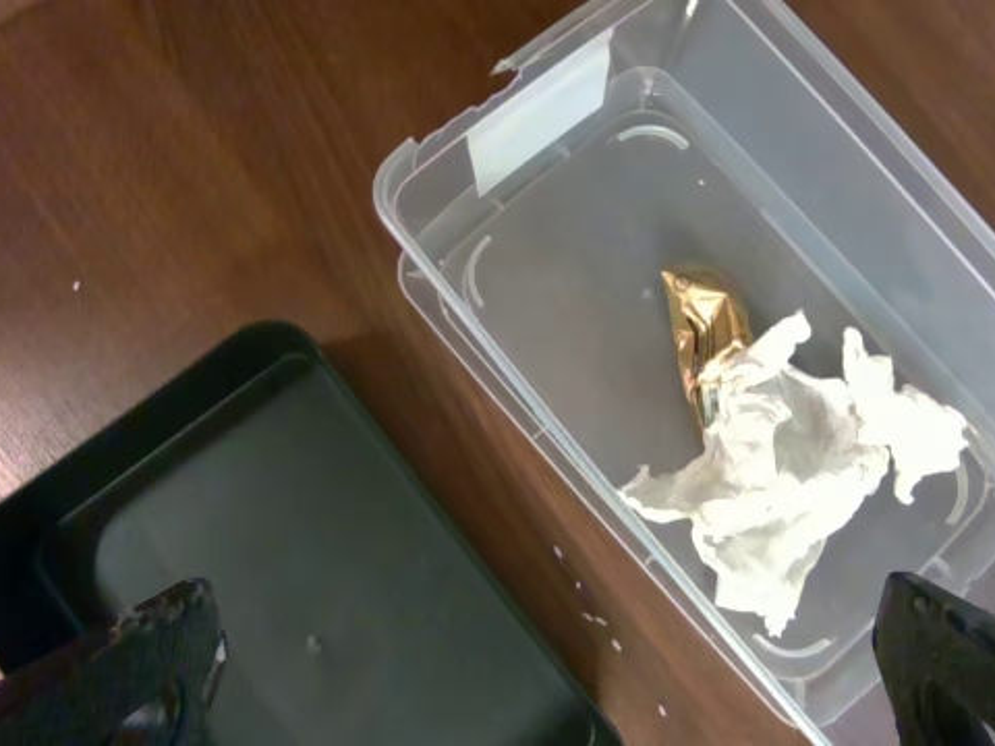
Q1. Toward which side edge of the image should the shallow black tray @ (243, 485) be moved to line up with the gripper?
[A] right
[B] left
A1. A

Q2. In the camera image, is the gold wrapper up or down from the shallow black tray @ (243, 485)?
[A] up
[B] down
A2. A

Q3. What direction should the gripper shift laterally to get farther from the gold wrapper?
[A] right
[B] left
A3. B

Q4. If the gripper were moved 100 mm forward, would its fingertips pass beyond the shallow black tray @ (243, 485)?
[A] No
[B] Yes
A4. A

